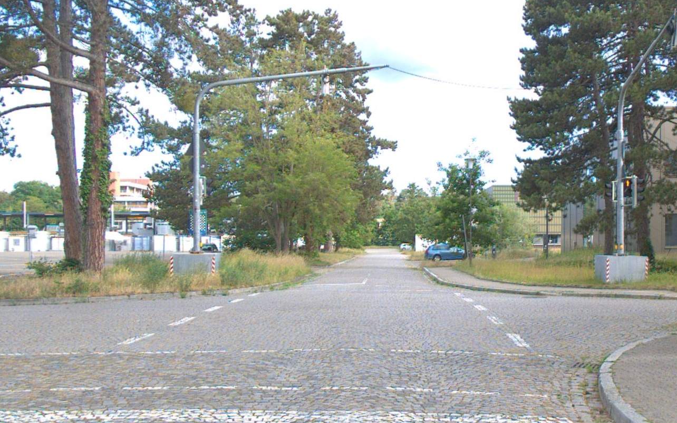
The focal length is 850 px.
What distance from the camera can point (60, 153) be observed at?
28812 millimetres

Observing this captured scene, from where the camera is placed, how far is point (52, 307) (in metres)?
21.4

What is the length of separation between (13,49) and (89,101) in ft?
16.8

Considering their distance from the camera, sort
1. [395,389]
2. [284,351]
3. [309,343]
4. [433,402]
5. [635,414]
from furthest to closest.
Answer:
[309,343] → [284,351] → [395,389] → [433,402] → [635,414]

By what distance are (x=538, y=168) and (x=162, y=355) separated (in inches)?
1301

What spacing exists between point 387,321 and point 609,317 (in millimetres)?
4733

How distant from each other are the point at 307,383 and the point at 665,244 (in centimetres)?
5146

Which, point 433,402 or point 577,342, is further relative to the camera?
point 577,342

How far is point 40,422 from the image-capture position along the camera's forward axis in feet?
25.0

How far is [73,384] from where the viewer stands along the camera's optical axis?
31.4 feet

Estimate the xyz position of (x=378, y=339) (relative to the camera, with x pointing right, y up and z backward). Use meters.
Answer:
(0.62, -1.87, -12.99)

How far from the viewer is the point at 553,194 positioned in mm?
41606

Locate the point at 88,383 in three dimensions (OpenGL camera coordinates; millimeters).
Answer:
(-2739, -1808, -9593)

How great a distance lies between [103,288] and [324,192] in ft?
105

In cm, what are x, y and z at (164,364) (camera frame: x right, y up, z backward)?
(-221, -186, -1101)

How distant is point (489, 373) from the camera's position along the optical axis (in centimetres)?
1014

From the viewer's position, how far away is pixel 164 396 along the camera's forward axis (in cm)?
862

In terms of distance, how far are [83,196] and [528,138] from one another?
23602 mm

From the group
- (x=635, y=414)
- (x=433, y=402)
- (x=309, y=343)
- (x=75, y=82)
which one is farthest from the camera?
(x=75, y=82)

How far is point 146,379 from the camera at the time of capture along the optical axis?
32.3ft

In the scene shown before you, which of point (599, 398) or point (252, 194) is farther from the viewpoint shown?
point (252, 194)

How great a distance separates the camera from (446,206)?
5259 centimetres
